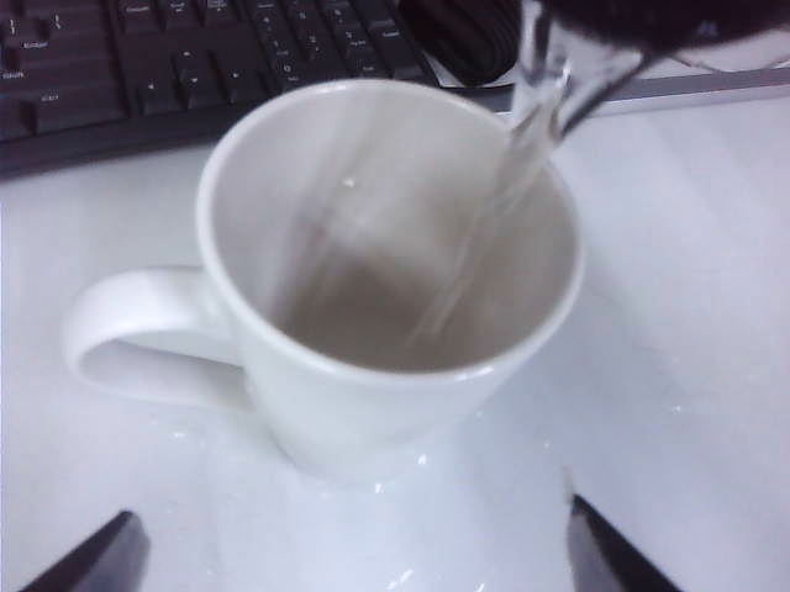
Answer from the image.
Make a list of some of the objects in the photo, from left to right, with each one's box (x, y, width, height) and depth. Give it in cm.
black keyboard: [0, 0, 437, 176]; 25.4 cm
white mug: [64, 80, 519, 401]; 16.8 cm
black computer mouse: [399, 0, 122, 85]; 31.0 cm

